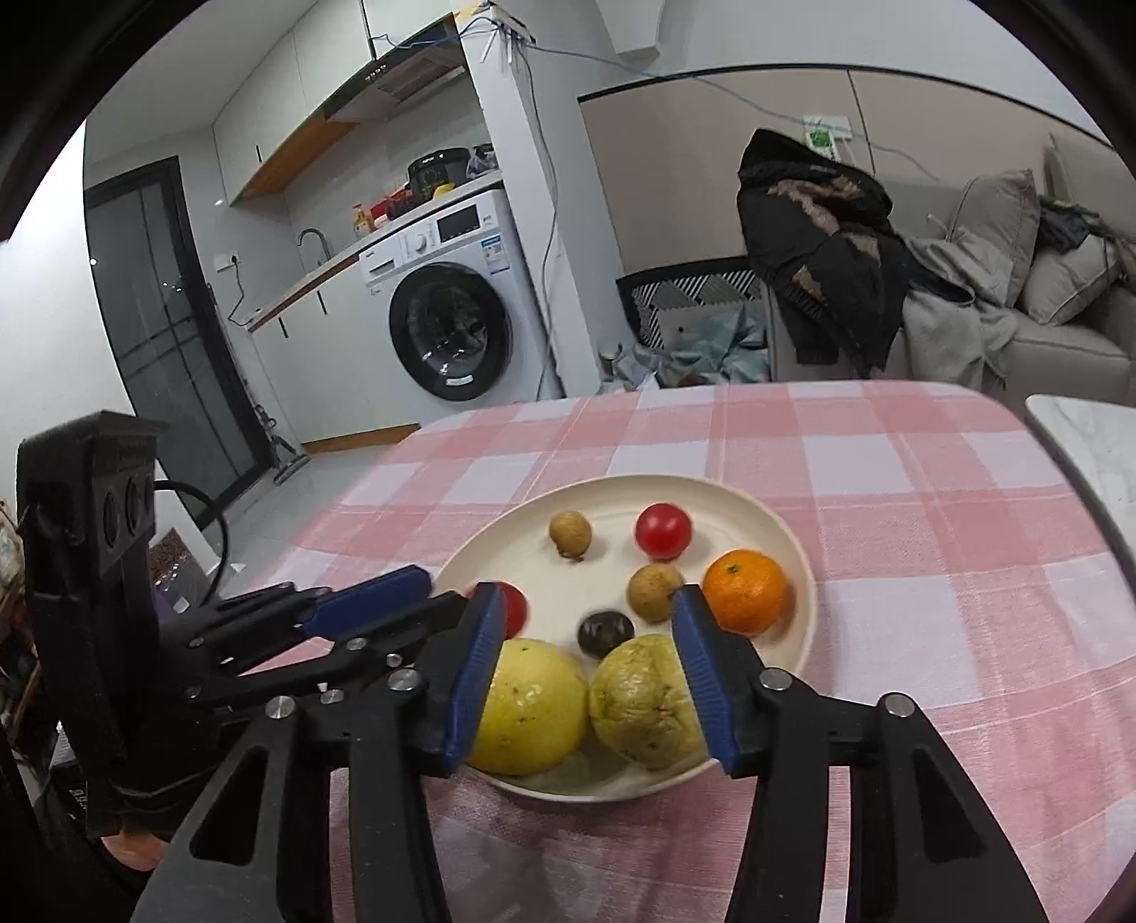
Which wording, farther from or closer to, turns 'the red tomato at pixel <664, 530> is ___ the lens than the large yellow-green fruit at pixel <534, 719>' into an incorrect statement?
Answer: Closer to.
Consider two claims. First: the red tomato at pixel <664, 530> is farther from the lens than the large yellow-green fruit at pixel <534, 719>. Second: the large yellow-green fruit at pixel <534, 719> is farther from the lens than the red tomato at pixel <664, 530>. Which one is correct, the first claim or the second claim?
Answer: The first claim.
